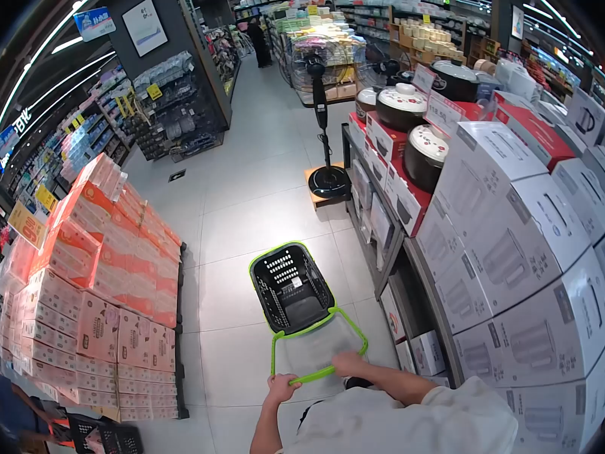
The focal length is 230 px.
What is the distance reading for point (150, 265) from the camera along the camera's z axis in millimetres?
1486

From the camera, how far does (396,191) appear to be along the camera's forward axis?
0.81 meters

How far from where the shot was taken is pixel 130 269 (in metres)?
1.23

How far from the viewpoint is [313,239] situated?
6.683 feet

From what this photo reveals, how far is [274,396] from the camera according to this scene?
499 mm

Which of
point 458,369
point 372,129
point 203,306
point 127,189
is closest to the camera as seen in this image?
point 458,369

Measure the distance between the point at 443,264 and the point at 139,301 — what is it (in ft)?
5.70

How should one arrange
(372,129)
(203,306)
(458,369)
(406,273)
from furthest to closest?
(203,306) > (406,273) > (372,129) > (458,369)

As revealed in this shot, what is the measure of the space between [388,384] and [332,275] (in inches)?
53.21

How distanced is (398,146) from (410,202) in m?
0.22

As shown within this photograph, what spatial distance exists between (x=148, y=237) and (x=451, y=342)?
79.20 inches

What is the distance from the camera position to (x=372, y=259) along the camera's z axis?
5.305ft

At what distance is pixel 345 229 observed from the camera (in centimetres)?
199.0

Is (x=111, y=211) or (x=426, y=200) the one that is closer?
(x=426, y=200)

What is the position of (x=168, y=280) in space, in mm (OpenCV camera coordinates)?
(-1146, 442, 1706)

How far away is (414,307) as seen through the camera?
978mm

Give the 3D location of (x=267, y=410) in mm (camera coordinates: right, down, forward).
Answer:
(-92, 475, 457)

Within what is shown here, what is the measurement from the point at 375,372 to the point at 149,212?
194.1 cm

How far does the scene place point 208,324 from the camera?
1791 millimetres

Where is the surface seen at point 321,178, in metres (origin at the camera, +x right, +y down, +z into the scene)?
(0.183, -0.468, 2.207)

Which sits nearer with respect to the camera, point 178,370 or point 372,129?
point 372,129

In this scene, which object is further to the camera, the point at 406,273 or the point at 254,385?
the point at 254,385

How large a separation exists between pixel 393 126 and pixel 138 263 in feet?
5.75
